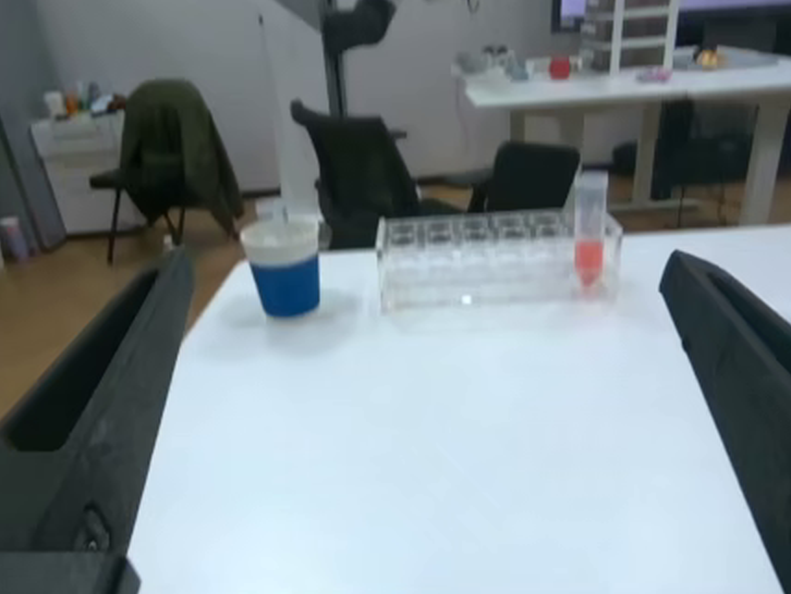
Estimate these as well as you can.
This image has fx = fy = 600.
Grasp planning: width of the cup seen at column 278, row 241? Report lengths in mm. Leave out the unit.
64

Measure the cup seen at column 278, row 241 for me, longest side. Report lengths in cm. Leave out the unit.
9.8

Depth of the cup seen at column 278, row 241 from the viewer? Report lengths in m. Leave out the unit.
0.608

